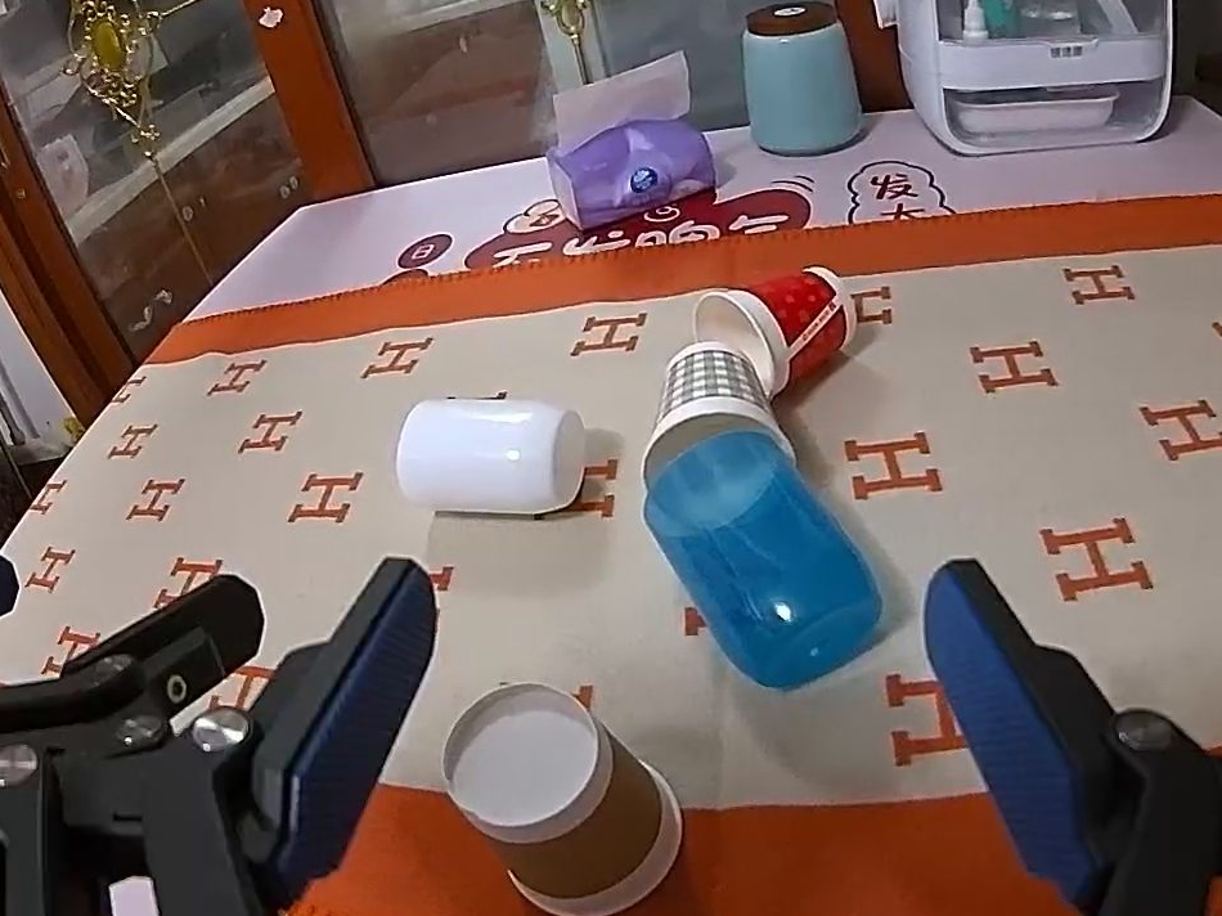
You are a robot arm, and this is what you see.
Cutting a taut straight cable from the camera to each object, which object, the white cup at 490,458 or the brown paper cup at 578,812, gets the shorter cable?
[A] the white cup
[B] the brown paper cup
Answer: B
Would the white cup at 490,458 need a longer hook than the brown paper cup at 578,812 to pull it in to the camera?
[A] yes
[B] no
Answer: A
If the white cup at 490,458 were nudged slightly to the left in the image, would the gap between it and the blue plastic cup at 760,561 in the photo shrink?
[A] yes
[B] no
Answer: B
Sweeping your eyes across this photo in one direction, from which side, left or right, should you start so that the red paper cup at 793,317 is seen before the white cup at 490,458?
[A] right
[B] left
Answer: A
